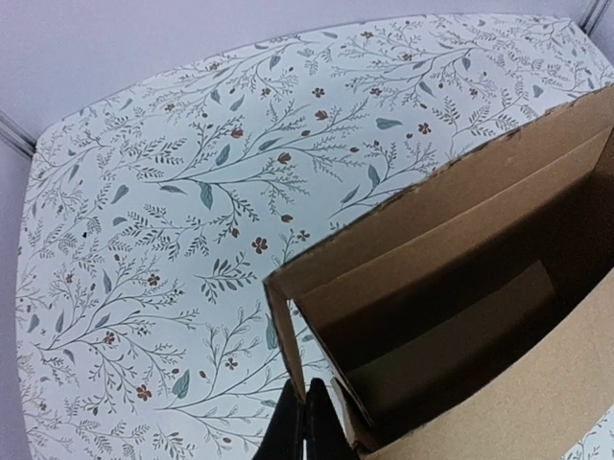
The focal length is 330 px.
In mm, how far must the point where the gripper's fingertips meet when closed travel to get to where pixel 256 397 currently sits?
224

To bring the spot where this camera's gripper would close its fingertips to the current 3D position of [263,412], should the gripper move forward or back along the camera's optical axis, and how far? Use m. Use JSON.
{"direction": "back", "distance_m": 0.020}

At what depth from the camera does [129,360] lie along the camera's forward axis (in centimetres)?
30.4

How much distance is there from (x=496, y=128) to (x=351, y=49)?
23.2 centimetres

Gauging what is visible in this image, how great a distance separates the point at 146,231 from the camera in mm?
357

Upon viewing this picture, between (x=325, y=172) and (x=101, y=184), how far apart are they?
1.007ft

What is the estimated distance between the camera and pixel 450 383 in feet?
0.775

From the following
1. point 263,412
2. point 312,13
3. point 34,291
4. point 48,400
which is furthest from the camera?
point 312,13

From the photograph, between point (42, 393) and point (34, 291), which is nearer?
point (42, 393)

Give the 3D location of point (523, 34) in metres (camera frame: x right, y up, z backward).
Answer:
(0.386, 0.335, -0.420)

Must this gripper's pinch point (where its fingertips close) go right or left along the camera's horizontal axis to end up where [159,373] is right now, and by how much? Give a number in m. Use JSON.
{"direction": "left", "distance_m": 0.152}

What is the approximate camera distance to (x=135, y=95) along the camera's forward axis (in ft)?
1.466

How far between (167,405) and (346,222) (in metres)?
0.271

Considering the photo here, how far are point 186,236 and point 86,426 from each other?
0.271 meters

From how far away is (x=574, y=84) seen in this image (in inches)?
14.72

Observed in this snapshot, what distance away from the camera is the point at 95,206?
38.1 centimetres

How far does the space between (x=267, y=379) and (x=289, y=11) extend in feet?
1.575

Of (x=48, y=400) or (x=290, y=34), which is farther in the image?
(x=290, y=34)

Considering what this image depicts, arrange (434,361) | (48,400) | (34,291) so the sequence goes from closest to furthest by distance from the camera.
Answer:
(434,361), (48,400), (34,291)

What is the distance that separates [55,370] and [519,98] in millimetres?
725

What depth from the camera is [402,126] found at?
1.209 feet

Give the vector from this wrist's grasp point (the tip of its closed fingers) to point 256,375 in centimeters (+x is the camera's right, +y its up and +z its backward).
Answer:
(-4.6, -9.2, -19.7)

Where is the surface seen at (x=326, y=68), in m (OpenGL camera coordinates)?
(0.031, 0.216, -0.415)

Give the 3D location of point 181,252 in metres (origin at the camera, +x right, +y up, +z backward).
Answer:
(-0.135, -0.030, -0.343)

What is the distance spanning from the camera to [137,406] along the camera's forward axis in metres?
0.285

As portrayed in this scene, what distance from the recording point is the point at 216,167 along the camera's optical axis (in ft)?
1.234

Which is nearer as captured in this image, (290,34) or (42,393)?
(42,393)
